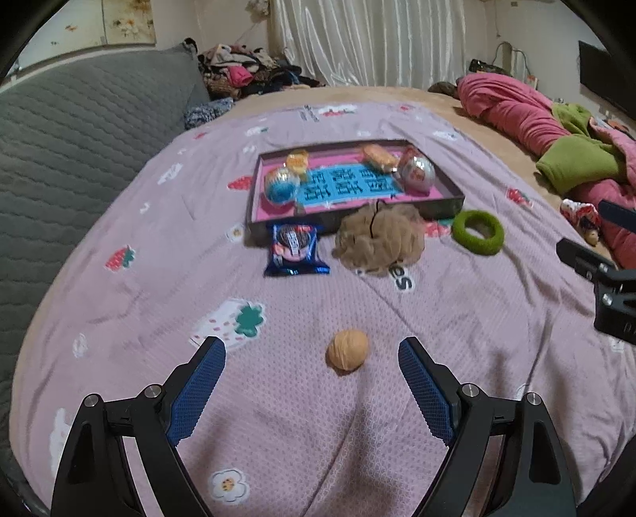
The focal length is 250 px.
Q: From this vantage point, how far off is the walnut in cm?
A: About 18.3 cm.
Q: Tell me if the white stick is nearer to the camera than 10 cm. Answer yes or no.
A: No white stick in view, so I can't say.
